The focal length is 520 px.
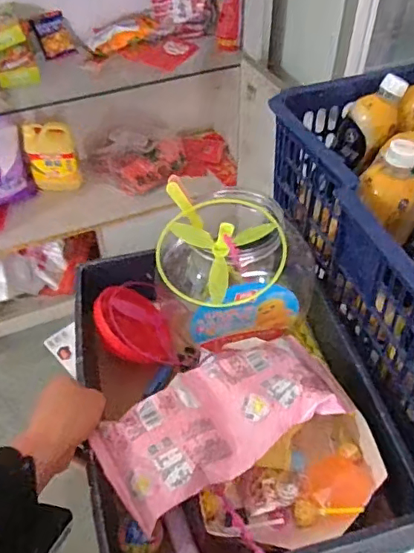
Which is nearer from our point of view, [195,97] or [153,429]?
[153,429]

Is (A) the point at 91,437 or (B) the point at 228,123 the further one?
(B) the point at 228,123

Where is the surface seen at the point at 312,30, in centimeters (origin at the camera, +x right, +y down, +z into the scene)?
(25.2, -58.7, 123.6)

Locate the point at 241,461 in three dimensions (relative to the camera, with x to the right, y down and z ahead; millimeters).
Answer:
(31, 165, 469)

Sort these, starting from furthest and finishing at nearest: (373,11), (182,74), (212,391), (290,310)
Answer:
(182,74)
(373,11)
(290,310)
(212,391)

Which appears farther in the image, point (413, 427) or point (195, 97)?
point (195, 97)

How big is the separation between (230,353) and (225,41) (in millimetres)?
1020

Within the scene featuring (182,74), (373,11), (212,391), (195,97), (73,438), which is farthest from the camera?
(195,97)

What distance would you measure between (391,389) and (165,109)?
1234 mm

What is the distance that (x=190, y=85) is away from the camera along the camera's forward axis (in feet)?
5.12

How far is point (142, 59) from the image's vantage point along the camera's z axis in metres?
1.36

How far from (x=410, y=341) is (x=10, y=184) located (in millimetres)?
1277

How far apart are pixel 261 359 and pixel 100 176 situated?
43.39 inches

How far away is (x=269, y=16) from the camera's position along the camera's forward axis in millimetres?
1216

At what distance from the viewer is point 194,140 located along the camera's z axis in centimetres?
160.2

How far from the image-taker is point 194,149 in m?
1.61

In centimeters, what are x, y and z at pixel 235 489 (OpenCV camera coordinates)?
(2.9, 21.6, 53.6)

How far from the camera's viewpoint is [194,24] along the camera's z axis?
4.554 ft

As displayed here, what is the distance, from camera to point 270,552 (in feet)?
1.45

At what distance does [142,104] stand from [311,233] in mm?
1036

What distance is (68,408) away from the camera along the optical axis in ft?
1.56

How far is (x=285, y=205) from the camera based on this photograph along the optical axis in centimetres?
71.4

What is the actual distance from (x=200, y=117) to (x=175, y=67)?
0.26 meters
